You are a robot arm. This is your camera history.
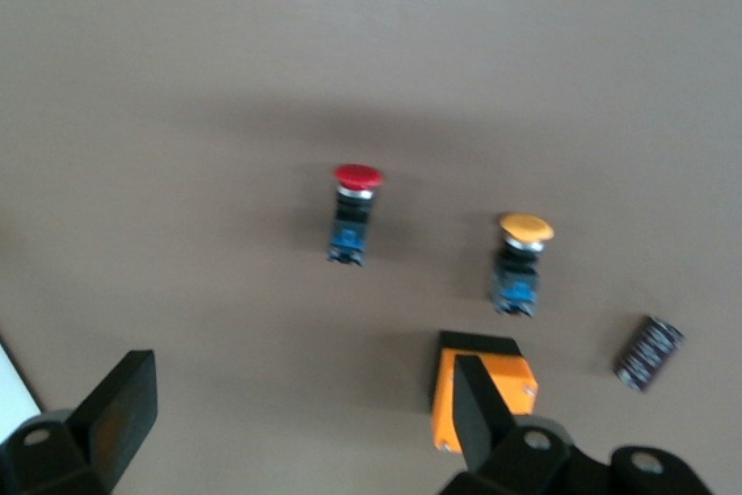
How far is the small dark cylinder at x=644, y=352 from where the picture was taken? 440 millimetres
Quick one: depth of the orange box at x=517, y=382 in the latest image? 408 millimetres
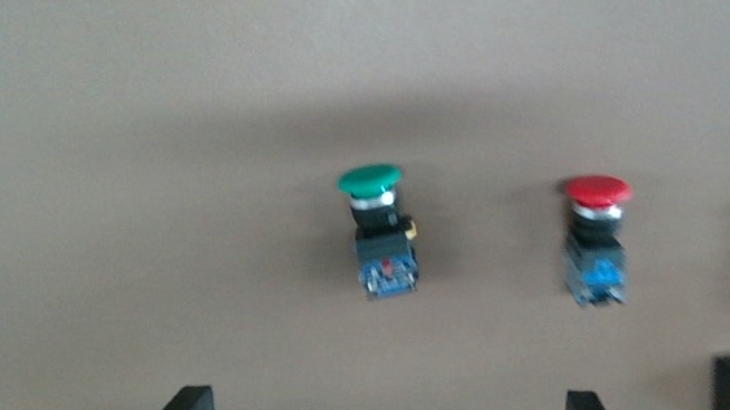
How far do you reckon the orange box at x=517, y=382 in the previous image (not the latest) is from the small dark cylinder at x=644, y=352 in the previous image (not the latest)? 127 millimetres
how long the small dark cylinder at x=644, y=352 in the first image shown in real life 65 millimetres
